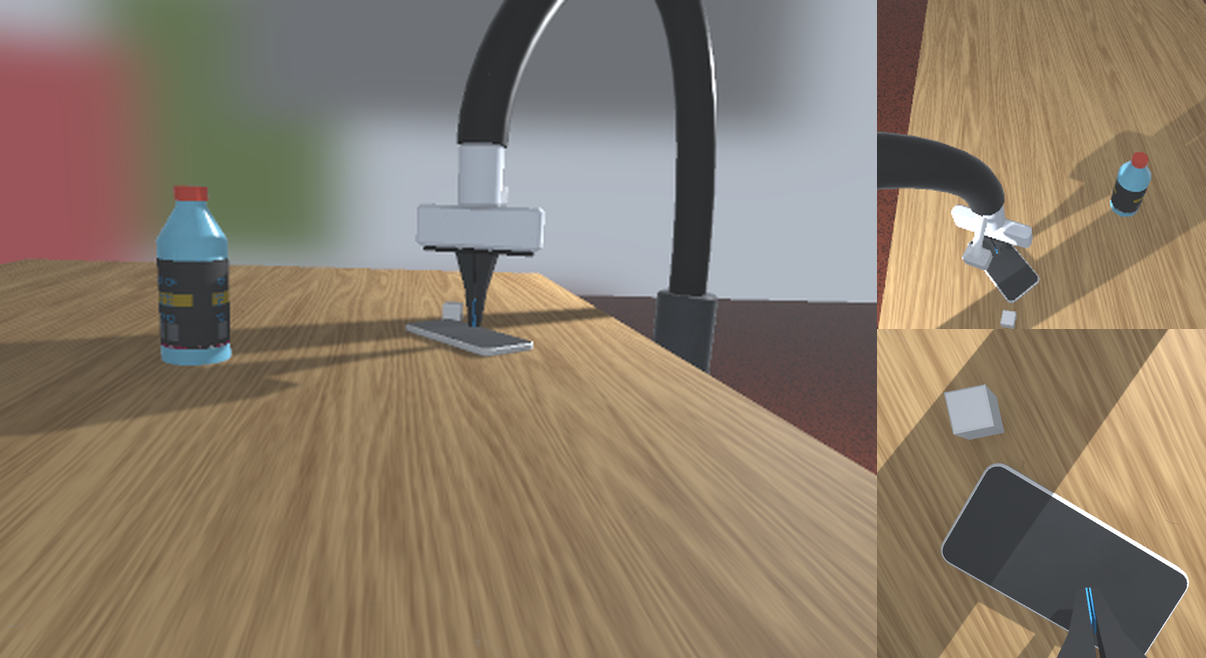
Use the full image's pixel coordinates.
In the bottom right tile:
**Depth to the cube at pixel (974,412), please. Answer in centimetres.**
12.6 centimetres

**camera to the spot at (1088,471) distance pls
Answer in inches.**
5.7 inches

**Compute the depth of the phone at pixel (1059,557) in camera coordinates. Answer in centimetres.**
14.4 centimetres

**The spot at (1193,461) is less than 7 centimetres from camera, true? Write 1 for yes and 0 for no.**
0

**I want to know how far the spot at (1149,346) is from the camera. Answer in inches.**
5.2 inches

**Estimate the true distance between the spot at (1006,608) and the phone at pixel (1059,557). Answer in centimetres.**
5.4 centimetres

